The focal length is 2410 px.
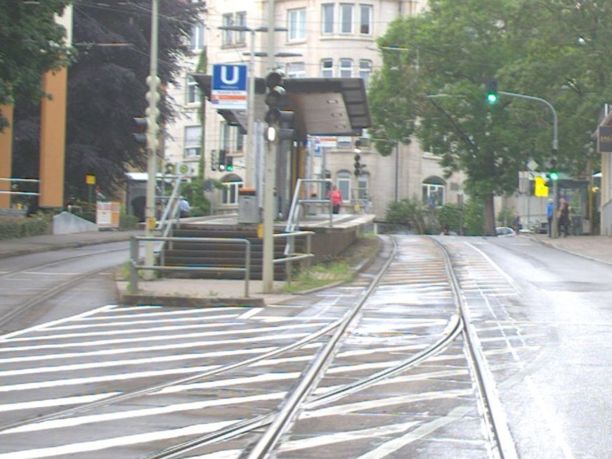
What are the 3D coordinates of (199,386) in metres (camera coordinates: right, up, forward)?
(-0.83, -1.22, 18.86)

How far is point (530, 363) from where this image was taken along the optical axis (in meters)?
22.1

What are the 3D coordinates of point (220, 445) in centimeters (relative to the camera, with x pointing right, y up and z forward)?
(-53, -133, 1491)

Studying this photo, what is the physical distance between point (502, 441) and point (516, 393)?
12.1 feet

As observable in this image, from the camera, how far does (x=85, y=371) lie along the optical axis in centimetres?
2043

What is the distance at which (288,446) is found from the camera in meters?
15.3

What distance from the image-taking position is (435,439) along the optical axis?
607 inches

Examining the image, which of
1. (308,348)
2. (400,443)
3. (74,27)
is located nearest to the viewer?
(400,443)

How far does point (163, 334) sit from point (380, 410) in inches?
374

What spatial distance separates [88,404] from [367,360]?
18.3 ft

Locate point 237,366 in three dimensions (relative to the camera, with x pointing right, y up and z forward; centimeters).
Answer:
(-60, -120, 2128)

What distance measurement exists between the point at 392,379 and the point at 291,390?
1.41 meters

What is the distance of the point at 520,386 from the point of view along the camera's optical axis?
19.4 m

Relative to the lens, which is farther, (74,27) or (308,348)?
(74,27)

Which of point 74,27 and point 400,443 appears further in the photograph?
point 74,27

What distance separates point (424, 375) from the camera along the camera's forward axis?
2074cm

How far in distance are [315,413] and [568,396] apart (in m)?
2.67

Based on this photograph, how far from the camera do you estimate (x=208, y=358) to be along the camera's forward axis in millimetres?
22466

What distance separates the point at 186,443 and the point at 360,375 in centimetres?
608

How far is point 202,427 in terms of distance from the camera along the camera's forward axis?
15.7 meters

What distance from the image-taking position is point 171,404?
1766cm

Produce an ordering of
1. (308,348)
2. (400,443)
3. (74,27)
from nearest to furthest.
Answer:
1. (400,443)
2. (308,348)
3. (74,27)
